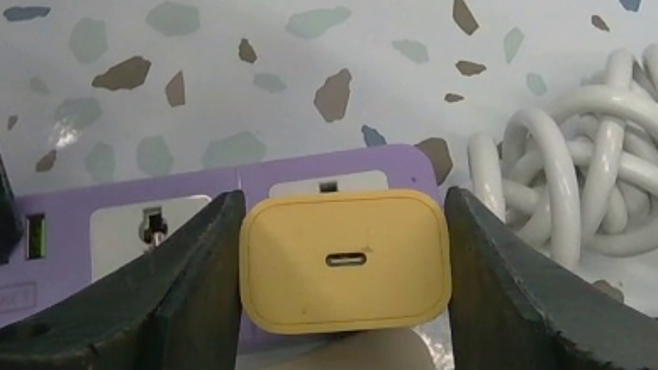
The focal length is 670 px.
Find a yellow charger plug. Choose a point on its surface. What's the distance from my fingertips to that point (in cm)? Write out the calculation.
Where the fingertips would meet: pixel (342, 208), depth ≈ 14.9 cm
Yellow charger plug: pixel (329, 262), depth ≈ 13.4 cm
Ahead = object depth − fingertip depth = 13.4 − 14.9 = -1.5 cm
Right of the fingertips ≈ -0.2 cm
Down from the fingertips ≈ 0.9 cm
Straight-line distance = √(ahead² + right² + down²) = √((-1.5)² + (-0.2)² + 0.9²) = 1.8 cm
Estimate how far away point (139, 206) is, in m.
0.184
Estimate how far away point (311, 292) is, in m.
0.132
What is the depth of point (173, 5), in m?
0.246
